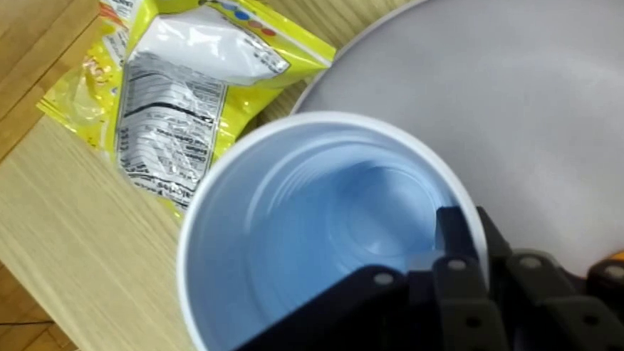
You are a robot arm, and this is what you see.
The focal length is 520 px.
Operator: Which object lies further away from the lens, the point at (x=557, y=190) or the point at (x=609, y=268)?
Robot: point at (x=557, y=190)
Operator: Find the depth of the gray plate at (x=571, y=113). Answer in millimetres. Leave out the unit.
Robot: 240
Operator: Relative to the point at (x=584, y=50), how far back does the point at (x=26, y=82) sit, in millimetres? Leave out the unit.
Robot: 992
